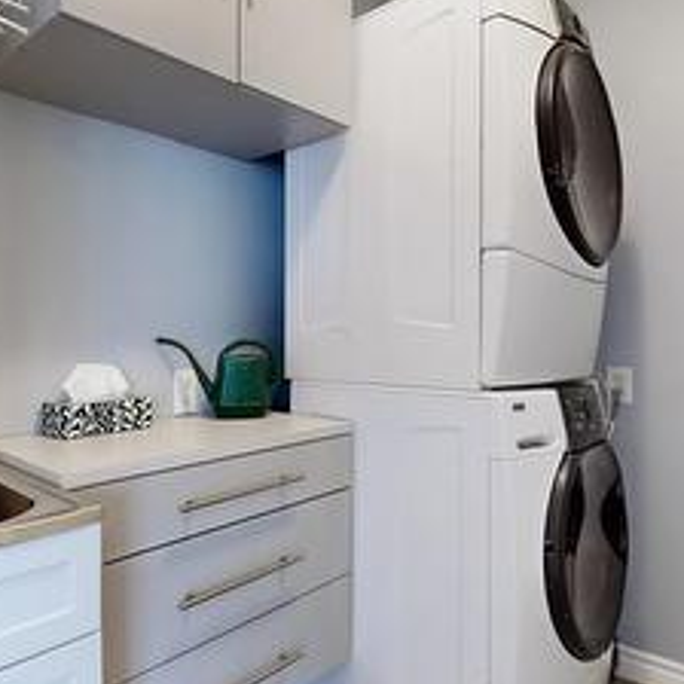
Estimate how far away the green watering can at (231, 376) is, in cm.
165.1
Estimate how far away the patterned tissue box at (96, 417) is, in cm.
142.6
